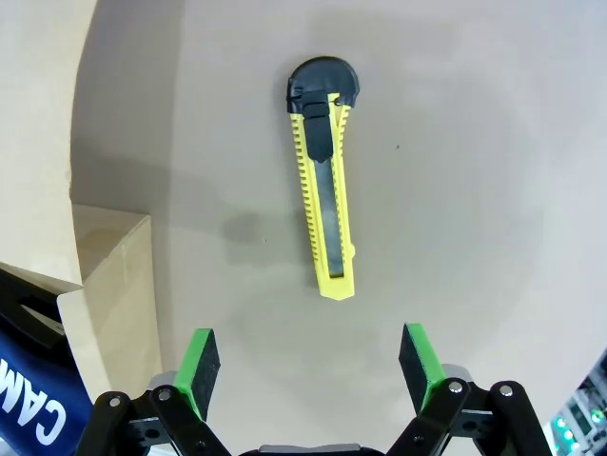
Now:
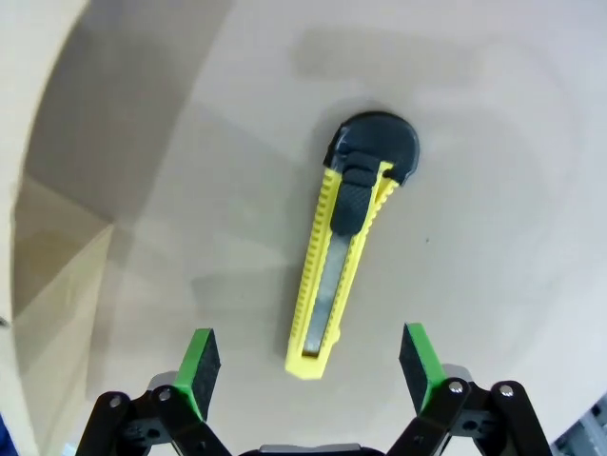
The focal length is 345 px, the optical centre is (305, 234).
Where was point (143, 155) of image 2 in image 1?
[156, 153]
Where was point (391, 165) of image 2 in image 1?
[337, 93]
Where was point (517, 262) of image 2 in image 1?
[489, 143]
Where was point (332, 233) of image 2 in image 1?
[314, 162]
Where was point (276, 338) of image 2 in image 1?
[304, 269]
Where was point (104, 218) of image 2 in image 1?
[141, 213]
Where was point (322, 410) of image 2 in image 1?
[369, 332]
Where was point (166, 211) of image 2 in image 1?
[187, 189]
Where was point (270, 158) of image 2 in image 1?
[249, 121]
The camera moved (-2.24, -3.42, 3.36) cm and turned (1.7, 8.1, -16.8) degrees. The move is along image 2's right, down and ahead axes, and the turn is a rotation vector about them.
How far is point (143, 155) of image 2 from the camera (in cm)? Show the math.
Same point in image 1: (156, 153)
Lens distortion: too large to triangulate
Depth ≈ 14.3 cm
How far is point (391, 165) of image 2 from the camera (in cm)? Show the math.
Same point in image 1: (337, 93)
Lens distortion: too large to triangulate
Depth ≈ 13.6 cm
